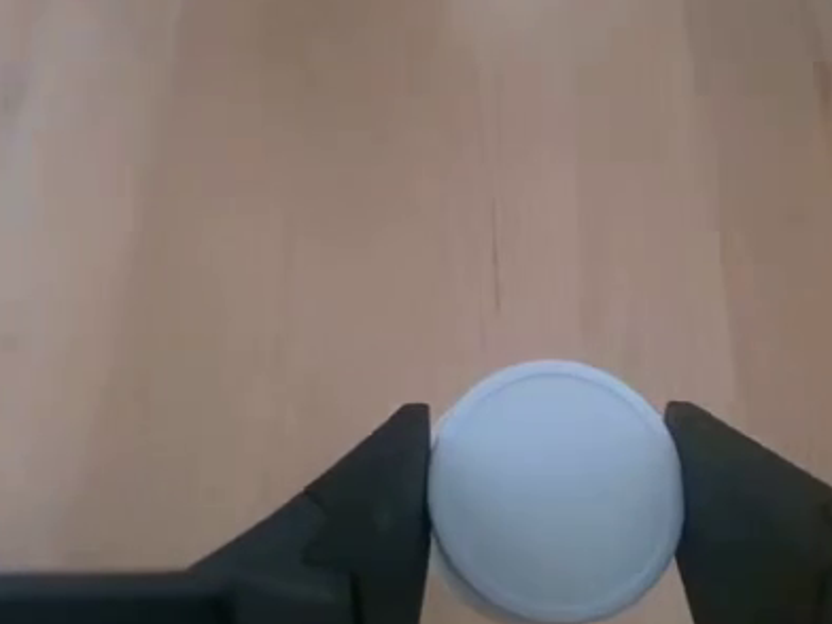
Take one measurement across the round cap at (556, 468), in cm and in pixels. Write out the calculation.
Real size ≈ 3.6 cm
Endpoints: (556, 361), (556, 622)
Size in pixels = 622 - 361 = 261 px
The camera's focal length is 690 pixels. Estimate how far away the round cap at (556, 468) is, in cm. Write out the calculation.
Distance from the camera = focal length × real size / size in pixels = 690 × 3.6 / 261 = 9.5 cm
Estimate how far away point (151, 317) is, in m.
0.205
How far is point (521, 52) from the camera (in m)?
0.248
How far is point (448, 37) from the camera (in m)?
0.249
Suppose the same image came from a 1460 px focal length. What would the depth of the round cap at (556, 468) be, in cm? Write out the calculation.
Distance from the camera = focal length × real size / size in pixels = 1460 × 3.6 / 261 = 20.1 cm
